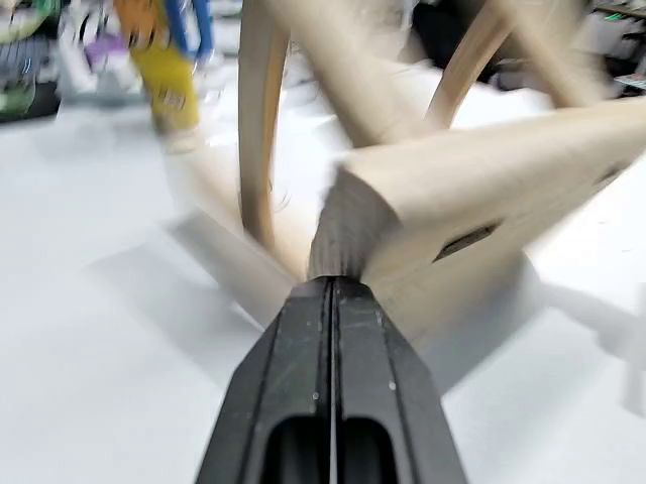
Prompt: what depth is the surface at 590,359 at
(Unit: mm) Just the number.
Response: 212

Prompt: At what distance from the camera does the surface at 55,126 appear in mm? Just the number.
Response: 453

Prompt: Which is the more faraway one, the surface at 170,434 or the surface at 509,360?
Response: surface at 509,360

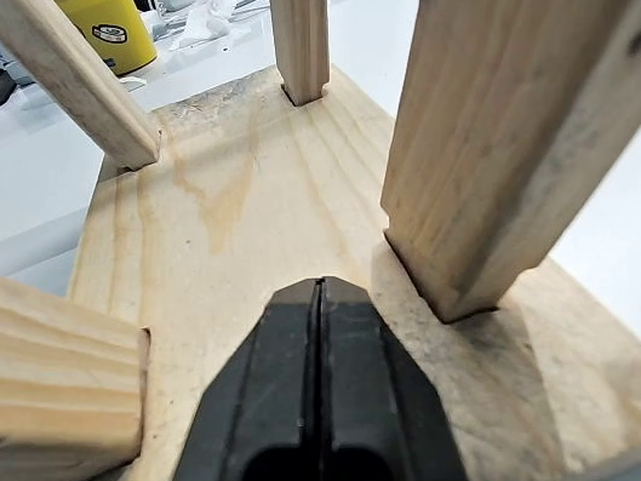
Prompt: what depth is the surface at 319,46 at
(Unit: mm) Just the number.
Response: 182

Prompt: At what distance from the camera does the surface at 451,319 appear in mm? Just the number.
Response: 87

Prompt: Which is the more faraway one, the surface at 291,57 or the surface at 448,315?
Response: surface at 291,57

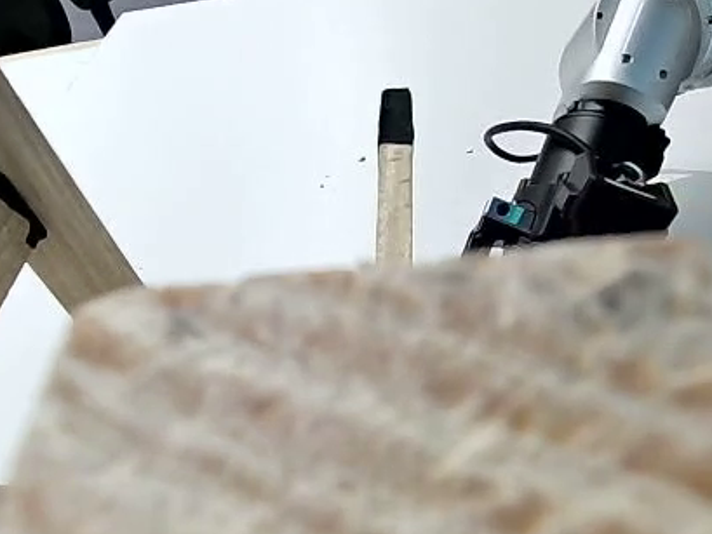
Prompt: what depth is the surface at 73,98 at
(Unit: mm) Just the number.
Response: 605

Prompt: At what distance from the camera does the surface at 582,141 appear in mm? Just the number.
Response: 278

Prompt: Which is the more faraway one, the surface at 455,465 or the surface at 483,140?
Response: surface at 483,140

